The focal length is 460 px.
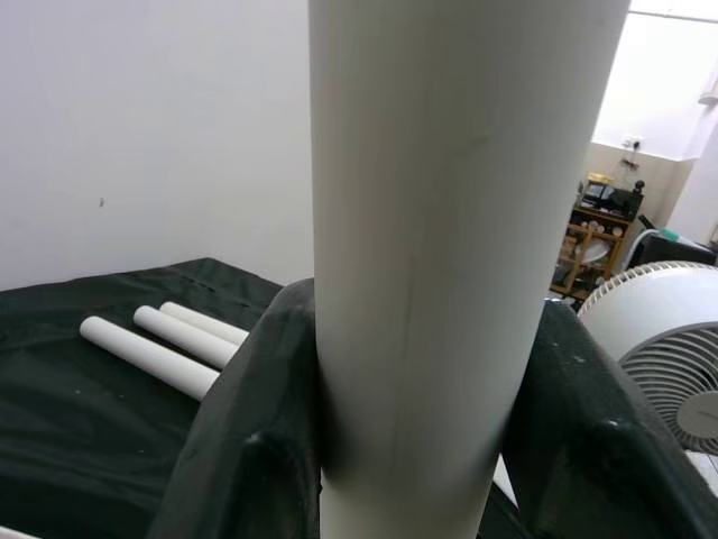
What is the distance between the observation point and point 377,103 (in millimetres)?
57

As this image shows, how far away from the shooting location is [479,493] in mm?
75

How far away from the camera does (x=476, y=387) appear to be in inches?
2.39

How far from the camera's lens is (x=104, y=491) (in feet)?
1.085

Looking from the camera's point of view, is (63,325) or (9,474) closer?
(9,474)

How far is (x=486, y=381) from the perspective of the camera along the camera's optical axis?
61mm

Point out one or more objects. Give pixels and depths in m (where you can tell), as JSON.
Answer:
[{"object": "fan", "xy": [661, 338]}, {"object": "leg", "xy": [436, 226], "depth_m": 0.054}]

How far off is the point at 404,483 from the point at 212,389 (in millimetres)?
32

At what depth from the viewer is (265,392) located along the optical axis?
58 millimetres

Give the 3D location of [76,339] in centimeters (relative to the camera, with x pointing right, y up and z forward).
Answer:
(-32.3, -8.1, 50.7)

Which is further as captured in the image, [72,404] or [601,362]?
[72,404]

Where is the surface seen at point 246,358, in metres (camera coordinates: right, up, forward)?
(-0.016, -0.013, 0.063)

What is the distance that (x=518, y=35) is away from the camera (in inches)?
2.06

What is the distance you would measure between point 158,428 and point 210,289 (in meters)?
0.357

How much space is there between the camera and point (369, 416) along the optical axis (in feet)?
0.210

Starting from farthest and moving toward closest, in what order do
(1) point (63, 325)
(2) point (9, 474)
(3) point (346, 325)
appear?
(1) point (63, 325), (2) point (9, 474), (3) point (346, 325)

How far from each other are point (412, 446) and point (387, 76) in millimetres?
50

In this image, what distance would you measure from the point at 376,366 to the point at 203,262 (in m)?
0.815
